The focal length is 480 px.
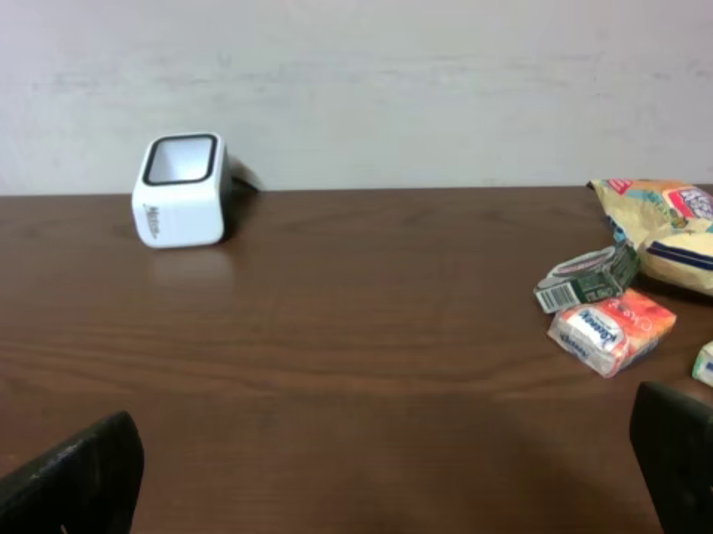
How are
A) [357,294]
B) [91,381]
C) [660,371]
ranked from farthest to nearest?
[357,294] > [91,381] > [660,371]

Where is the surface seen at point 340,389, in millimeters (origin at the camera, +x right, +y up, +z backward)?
(-10, -83, -329)

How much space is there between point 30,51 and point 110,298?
0.354 meters

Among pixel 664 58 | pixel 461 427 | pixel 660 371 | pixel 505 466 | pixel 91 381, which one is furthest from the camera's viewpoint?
pixel 664 58

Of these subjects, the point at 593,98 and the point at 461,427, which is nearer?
the point at 461,427

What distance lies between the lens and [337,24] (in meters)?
0.516

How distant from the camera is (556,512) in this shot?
0.246 meters

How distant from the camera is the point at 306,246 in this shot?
19.73 inches

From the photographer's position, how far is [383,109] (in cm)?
56.0

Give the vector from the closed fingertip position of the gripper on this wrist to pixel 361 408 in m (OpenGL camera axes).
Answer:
(0.001, -0.058, -0.218)

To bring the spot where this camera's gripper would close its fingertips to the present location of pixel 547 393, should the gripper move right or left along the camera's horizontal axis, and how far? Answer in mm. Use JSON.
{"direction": "right", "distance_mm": 123}

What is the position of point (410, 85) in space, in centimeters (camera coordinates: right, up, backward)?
(6.2, 20.6, -54.1)

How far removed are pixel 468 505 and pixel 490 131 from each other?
16.94 inches

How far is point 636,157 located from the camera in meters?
0.556

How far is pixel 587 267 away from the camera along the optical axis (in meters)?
0.360

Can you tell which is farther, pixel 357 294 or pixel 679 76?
pixel 679 76

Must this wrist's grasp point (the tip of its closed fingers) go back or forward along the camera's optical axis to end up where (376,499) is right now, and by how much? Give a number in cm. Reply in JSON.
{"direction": "forward", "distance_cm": 16.4}

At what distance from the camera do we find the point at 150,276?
0.470 meters

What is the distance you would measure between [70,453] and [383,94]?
53.1cm

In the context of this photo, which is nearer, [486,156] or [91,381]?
[91,381]

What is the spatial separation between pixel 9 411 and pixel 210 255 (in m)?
0.218

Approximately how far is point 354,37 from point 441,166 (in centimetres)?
18.0

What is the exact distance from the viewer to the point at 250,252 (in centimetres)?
49.9

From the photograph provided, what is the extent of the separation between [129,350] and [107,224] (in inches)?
10.20

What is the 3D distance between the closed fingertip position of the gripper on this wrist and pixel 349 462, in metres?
0.201

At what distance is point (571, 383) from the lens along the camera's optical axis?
319 millimetres

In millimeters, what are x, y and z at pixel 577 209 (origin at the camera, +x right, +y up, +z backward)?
(249, 65, -536)
